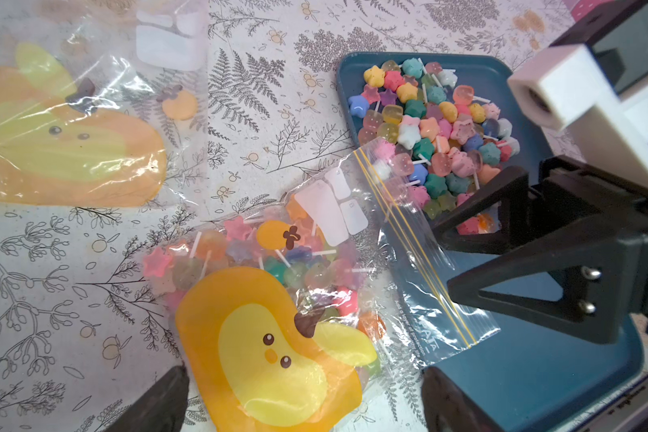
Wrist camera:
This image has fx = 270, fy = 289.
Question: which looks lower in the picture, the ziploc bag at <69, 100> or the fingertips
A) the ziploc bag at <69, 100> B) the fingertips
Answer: B

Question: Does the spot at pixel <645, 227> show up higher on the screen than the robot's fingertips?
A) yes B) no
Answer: A

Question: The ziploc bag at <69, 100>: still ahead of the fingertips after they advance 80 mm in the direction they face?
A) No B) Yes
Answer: B

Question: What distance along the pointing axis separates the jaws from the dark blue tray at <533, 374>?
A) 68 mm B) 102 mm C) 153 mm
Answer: B

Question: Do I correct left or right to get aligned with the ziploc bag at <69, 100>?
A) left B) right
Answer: A

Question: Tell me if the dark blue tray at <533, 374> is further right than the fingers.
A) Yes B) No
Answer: A

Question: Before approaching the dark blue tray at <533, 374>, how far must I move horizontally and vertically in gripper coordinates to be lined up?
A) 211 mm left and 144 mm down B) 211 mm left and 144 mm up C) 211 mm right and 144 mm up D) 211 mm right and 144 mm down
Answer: D

